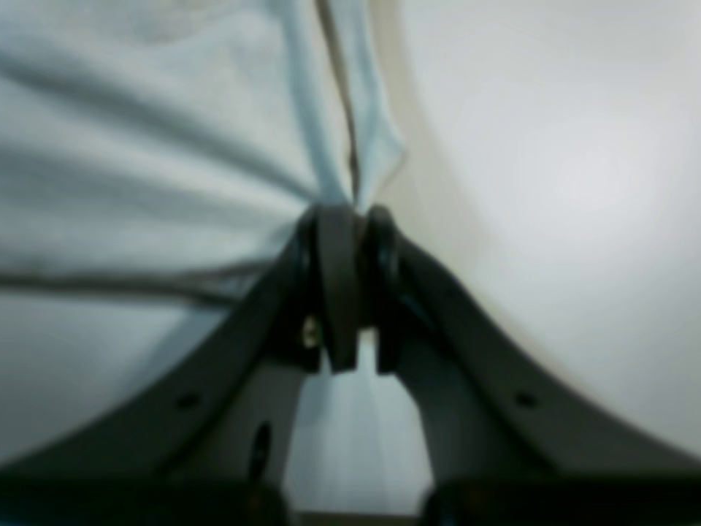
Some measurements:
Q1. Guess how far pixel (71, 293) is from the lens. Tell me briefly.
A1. I'd say 13.4 cm.

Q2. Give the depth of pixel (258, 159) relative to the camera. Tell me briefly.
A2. The camera is 12.5 cm from pixel (258, 159).

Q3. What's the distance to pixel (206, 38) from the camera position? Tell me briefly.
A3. That's 12.5 cm.

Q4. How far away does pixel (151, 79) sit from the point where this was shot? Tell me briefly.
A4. The camera is 12.4 cm from pixel (151, 79).

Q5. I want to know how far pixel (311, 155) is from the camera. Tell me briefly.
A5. Around 12.5 cm.

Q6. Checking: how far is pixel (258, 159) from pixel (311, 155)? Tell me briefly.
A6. Approximately 1.6 cm.

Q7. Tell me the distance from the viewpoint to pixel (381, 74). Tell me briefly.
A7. 13.9 cm or so.

